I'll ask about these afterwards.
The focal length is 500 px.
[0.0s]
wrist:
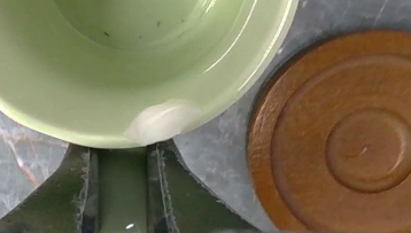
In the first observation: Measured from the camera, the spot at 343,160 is 239 millimetres away.
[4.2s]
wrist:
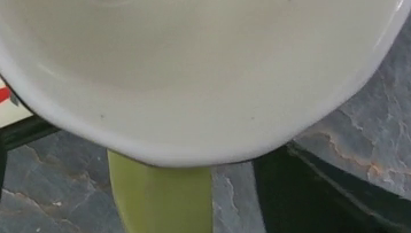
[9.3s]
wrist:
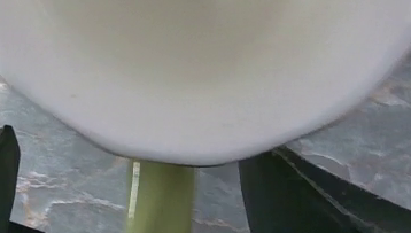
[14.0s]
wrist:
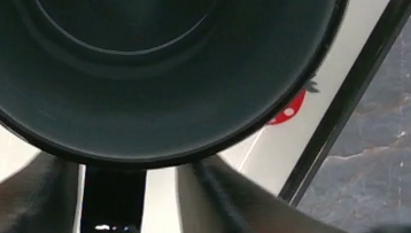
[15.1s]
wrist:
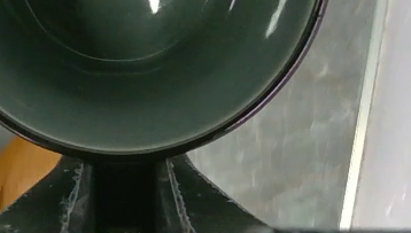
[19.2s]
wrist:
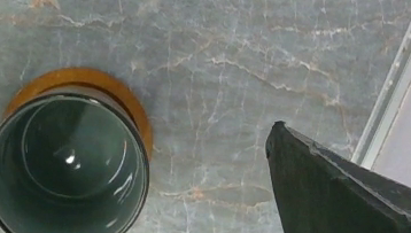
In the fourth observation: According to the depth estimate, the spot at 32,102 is 108 millimetres from the camera.
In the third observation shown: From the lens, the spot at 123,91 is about 91 millimetres away.
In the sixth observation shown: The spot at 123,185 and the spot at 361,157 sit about 184 millimetres from each other.
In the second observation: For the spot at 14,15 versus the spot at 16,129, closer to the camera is the spot at 14,15.
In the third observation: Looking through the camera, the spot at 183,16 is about 98 millimetres away.
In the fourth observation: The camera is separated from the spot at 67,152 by 106 millimetres.
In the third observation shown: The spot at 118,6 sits 94 millimetres from the camera.
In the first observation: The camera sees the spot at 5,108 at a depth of 113 millimetres.
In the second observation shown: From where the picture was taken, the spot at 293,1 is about 121 millimetres away.
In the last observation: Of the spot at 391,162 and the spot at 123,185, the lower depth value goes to the spot at 123,185.
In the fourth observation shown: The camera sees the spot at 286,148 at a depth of 212 millimetres.
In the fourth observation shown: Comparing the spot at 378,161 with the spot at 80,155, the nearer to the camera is the spot at 80,155.
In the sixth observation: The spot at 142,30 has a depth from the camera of 352 millimetres.
